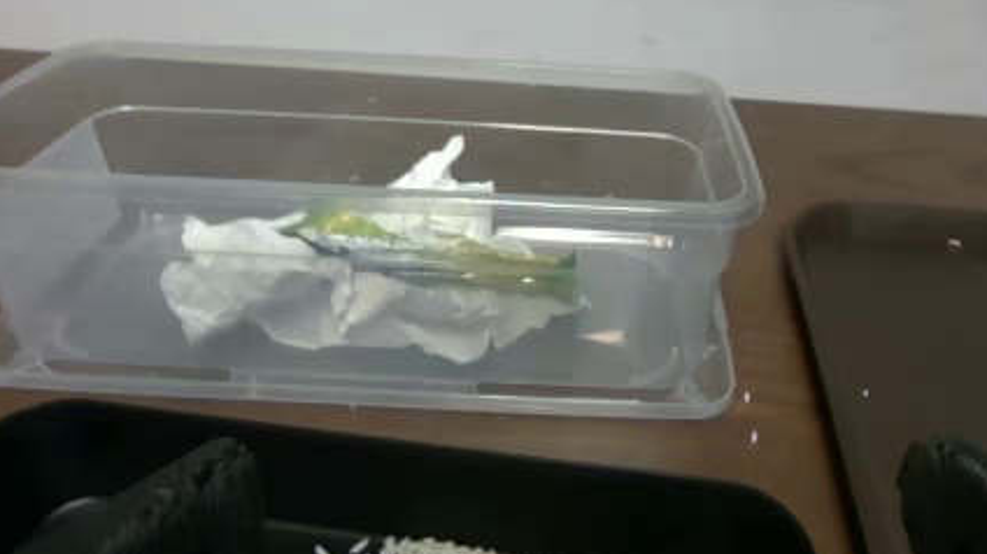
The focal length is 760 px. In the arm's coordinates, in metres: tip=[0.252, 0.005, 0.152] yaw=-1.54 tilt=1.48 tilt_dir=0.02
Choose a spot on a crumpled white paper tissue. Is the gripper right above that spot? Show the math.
Crumpled white paper tissue: at (273, 287)
Going straight down, the gripper lands: below the image
Gap right in the image: about -0.111 m
Gap up in the image: about 0.171 m
Image right, in the arm's axes = (cos(yaw), sin(yaw)) = (cos(-1.54), sin(-1.54)) = (0.031, -1.000)
Image up, in the arm's axes = (-sin(yaw), cos(yaw)) = (1.000, 0.031)
Move = gap right * image right + gap up * image up = -0.111 * (0.031, -1.000) + 0.171 * (1.000, 0.031) = (0.168, 0.116) m
Goal = tip + move = (0.252, 0.005) + (0.168, 0.116) = (0.420, 0.121) m
Length of the move = sqrt(0.168^2 + 0.116^2) = 0.204 m
Lined up (within 0.02 m)? 0.204 >= 0.02, so no
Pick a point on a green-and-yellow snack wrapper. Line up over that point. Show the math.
Green-and-yellow snack wrapper: at (445, 257)
Going straight down, the gripper lands: below the image
Gap right in the image: about -0.043 m
Gap up in the image: about 0.168 m
Image right, in the arm's axes = (cos(yaw), sin(yaw)) = (cos(-1.54), sin(-1.54)) = (0.031, -1.000)
Image up, in the arm's axes = (-sin(yaw), cos(yaw)) = (1.000, 0.031)
Move = gap right * image right + gap up * image up = -0.043 * (0.031, -1.000) + 0.168 * (1.000, 0.031) = (0.167, 0.048) m
Goal = tip + move = (0.252, 0.005) + (0.167, 0.048) = (0.419, 0.053) m
Length of the move = sqrt(0.167^2 + 0.048^2) = 0.174 m
Lined up before moving (within 0.02 m)? 0.174 >= 0.02, so no
